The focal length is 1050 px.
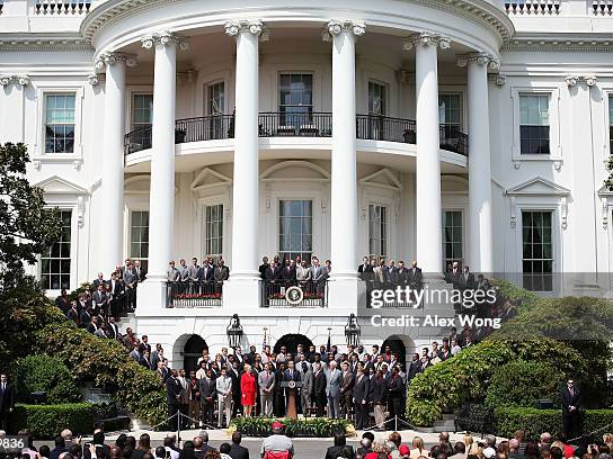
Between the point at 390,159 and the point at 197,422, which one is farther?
the point at 390,159

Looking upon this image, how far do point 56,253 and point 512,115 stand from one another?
59.0 feet

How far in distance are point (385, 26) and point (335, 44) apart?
1.92m

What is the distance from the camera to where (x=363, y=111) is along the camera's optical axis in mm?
37086

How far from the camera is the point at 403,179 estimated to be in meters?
38.5

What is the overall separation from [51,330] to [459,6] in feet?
57.6

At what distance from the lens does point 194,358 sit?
3278 centimetres

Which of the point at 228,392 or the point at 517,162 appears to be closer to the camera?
the point at 228,392

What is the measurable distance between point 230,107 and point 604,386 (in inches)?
656

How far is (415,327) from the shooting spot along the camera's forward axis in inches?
1267

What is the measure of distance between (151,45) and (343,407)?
14221 mm

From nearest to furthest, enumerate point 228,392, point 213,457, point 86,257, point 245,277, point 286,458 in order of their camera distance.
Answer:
1. point 213,457
2. point 286,458
3. point 228,392
4. point 245,277
5. point 86,257

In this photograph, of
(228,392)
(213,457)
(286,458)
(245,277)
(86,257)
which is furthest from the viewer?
(86,257)

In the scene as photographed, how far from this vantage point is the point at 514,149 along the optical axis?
3987cm

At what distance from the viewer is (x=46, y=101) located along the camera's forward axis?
3977 cm

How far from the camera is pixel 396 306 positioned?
32782mm

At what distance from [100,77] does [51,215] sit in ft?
41.6

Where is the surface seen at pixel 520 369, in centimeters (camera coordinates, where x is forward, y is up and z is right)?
(2581, -345, 525)

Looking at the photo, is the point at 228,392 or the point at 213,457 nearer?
the point at 213,457

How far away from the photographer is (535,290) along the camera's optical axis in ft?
129

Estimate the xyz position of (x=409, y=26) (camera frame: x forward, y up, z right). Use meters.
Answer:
(34.51, 6.69, 3.39)

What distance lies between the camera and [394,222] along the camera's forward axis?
38.1m

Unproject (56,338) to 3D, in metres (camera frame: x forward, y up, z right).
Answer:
(27.17, -2.83, -6.49)
